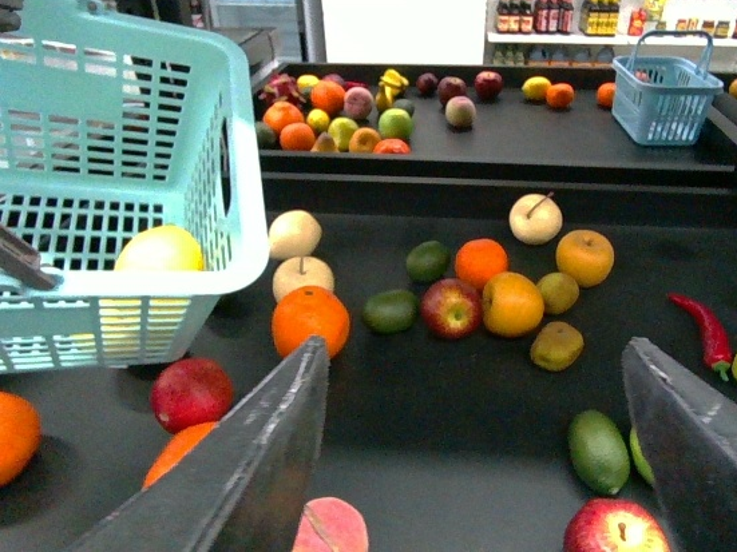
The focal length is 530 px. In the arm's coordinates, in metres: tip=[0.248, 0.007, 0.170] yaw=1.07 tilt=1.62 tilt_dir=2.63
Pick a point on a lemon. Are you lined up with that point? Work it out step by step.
Lemon: at (161, 253)
Where the gripper would land, going straight down: below the image
Gap right in the image: about -0.229 m
Gap up in the image: about 0.301 m
Image right, in the arm's axes = (cos(yaw), sin(yaw)) = (cos(1.07), sin(1.07)) = (0.480, 0.877)
Image up, in the arm's axes = (-sin(yaw), cos(yaw)) = (-0.877, 0.480)
Move = gap right * image right + gap up * image up = -0.229 * (0.480, 0.877) + 0.301 * (-0.877, 0.480) = (-0.374, -0.056) m
Target = tip + move = (0.248, 0.007) + (-0.374, -0.056) = (-0.126, -0.049) m
Distance to move = sqrt((-0.374)^2 + (-0.056)^2) = 0.378 m
Lined up (within 0.02 m)? 0.378 >= 0.02, so no
